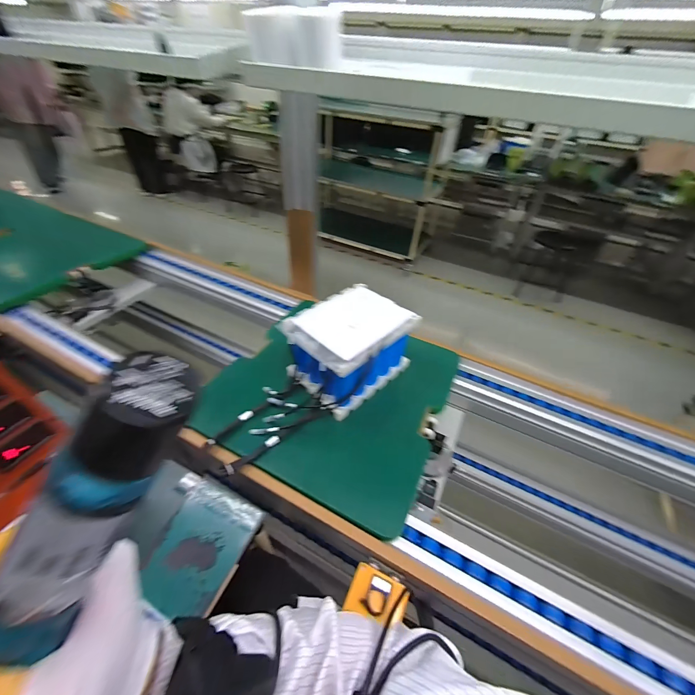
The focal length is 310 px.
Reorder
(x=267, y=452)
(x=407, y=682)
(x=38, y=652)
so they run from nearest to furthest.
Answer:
(x=38, y=652) < (x=407, y=682) < (x=267, y=452)

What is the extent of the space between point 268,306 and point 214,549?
2.309 feet

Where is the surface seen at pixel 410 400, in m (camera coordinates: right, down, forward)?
(0.142, 0.120, 0.700)

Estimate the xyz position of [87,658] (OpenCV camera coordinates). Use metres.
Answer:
(-0.116, 0.139, 0.138)

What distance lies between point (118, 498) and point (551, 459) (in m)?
2.057

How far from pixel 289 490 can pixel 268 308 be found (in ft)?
2.088

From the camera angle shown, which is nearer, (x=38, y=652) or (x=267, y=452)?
(x=38, y=652)

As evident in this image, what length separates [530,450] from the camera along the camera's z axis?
175.3cm

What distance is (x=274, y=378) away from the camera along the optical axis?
766 millimetres

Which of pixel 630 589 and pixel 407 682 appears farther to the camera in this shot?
pixel 630 589

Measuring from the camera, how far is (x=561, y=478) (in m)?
1.643

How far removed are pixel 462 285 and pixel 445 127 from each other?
118.4cm

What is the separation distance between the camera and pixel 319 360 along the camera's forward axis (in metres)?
0.549

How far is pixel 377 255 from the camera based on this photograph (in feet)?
9.198

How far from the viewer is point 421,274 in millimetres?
2761

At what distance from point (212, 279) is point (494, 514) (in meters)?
1.483

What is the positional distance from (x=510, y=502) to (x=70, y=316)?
1612 millimetres

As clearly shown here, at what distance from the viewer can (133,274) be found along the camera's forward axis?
3.943 feet

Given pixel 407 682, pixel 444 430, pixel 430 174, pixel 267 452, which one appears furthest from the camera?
pixel 430 174

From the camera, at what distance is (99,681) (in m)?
0.141

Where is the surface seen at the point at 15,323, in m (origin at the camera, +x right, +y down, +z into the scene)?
(-0.898, -0.065, 0.836)

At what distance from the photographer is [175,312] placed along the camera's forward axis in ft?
4.320

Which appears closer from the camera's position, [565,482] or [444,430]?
[444,430]
